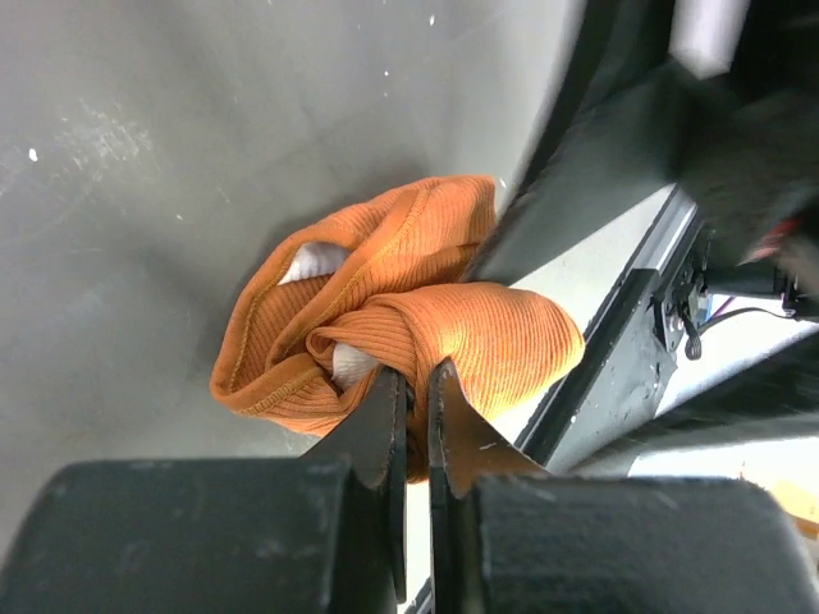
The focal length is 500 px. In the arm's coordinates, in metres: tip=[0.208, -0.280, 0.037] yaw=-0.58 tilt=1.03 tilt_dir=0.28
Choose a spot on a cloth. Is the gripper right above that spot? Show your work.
Cloth: pixel (356, 294)
Spot straight below the gripper: (356, 355)
Error right in the picture ≈ -0.015 m
Error up in the picture ≈ 0.024 m
Picture right, in the arm's axes = (cos(yaw), sin(yaw)) = (cos(-0.58), sin(-0.58)) = (0.836, -0.548)
Picture up, in the arm's axes = (-sin(yaw), cos(yaw)) = (0.548, 0.836)
Move = error right × picture right + error up × picture up = -0.015 × (0.836, -0.548) + 0.024 × (0.548, 0.836) = (0.001, 0.028) m
Target = tip + move = (0.208, -0.280) + (0.001, 0.028) = (0.209, -0.252) m
Distance to move = √(0.001² + 0.028²) = 0.028 m
Lined up (within 0.02 m)? 0.028 ≥ 0.02, so no
